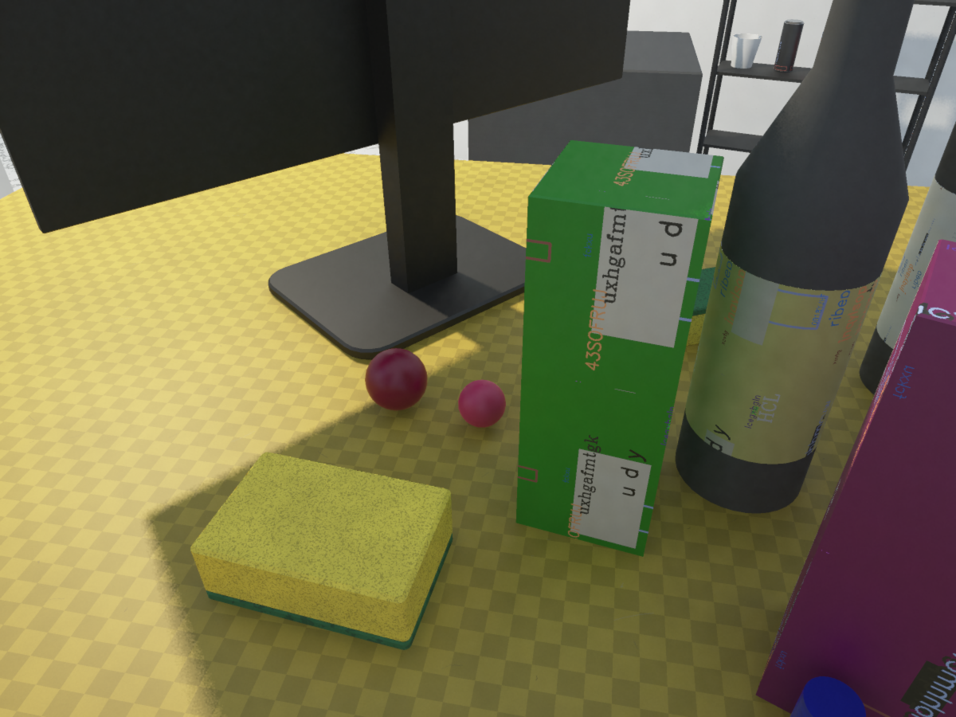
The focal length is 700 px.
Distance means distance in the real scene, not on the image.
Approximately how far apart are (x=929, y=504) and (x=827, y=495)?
0.207m

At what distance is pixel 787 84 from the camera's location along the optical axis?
8.416 feet

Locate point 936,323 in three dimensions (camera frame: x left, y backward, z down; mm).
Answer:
(-130, -198, -10)

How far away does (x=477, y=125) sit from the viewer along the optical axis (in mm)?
1699

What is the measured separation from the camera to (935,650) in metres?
0.252

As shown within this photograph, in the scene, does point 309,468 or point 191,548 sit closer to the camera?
point 191,548

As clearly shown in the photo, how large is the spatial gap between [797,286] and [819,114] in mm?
75

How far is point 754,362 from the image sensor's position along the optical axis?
353 millimetres

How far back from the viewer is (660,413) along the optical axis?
12.78 inches

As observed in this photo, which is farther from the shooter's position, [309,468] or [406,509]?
[309,468]

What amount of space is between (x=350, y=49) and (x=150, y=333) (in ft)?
0.903

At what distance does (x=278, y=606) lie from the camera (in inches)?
13.68

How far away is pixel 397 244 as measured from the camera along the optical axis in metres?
0.578

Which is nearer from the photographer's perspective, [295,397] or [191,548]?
[191,548]

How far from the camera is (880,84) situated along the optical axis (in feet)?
0.947

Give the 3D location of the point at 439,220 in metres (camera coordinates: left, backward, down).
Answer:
(0.032, -0.584, -0.116)

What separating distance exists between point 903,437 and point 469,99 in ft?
1.503
